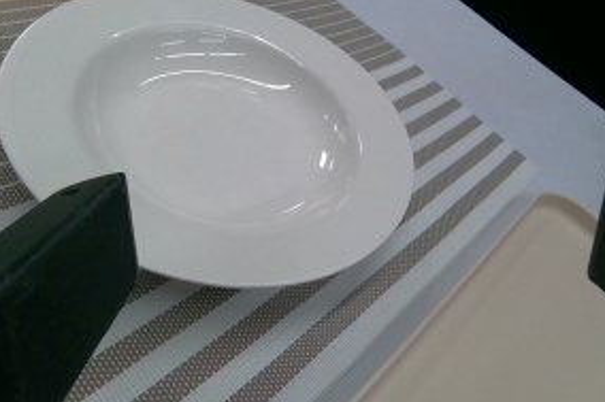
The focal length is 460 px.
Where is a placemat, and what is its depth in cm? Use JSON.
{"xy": [218, 360], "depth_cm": 19.4}
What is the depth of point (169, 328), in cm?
19.6
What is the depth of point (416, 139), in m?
0.347
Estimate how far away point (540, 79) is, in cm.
49.3
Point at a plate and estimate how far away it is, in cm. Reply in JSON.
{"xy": [167, 86], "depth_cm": 27.6}
